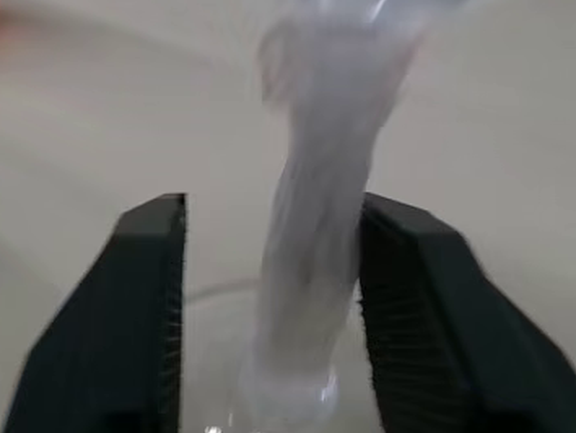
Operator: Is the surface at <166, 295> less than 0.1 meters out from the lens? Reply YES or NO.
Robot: YES
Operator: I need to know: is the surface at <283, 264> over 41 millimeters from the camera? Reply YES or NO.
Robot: YES
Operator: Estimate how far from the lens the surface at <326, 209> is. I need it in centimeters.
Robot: 8.6 centimeters
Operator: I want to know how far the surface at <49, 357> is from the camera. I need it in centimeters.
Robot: 6.3 centimeters
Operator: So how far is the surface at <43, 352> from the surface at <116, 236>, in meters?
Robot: 0.017 meters
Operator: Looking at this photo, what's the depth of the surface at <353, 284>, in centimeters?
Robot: 9.5 centimeters
